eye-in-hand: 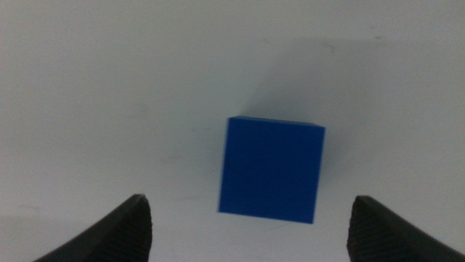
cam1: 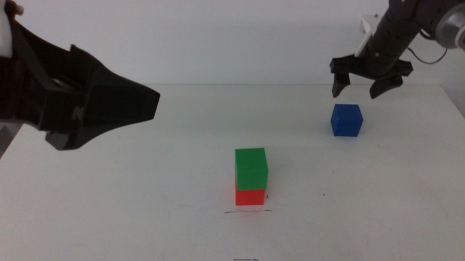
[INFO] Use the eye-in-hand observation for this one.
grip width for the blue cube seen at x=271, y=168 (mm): 47
